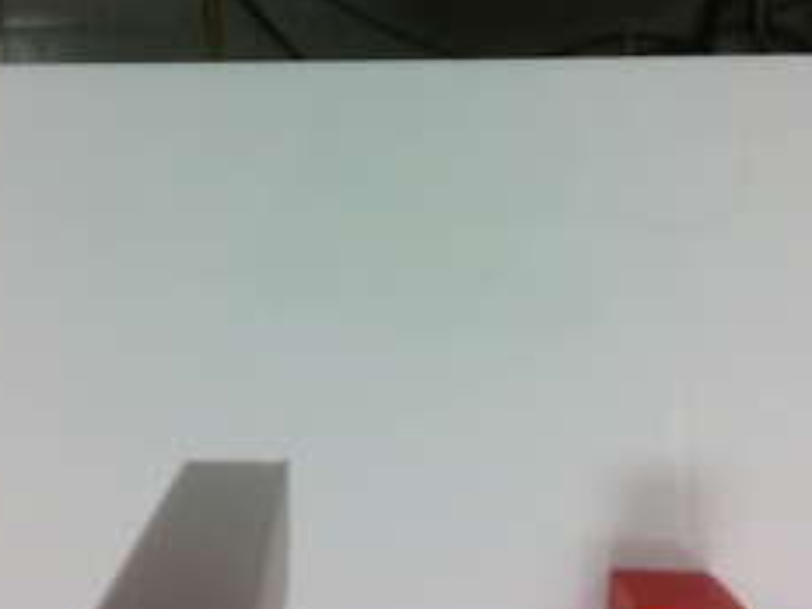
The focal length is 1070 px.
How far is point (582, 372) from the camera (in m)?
0.300
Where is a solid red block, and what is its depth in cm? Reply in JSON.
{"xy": [677, 600], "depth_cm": 27.6}
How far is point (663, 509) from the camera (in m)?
0.299
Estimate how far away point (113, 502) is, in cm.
29.8
